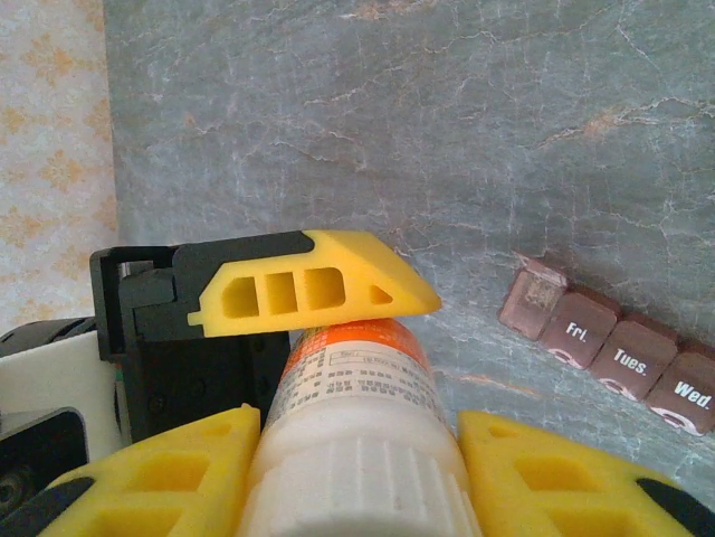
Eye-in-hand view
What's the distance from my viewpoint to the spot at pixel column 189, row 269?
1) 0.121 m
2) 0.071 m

1

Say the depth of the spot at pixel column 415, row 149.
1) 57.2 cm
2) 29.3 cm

2

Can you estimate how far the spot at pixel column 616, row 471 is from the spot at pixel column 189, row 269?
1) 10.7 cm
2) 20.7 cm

1

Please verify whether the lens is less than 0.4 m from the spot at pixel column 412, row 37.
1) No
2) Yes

2

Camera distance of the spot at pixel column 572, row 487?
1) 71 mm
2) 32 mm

1

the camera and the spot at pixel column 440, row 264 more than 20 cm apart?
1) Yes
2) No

1

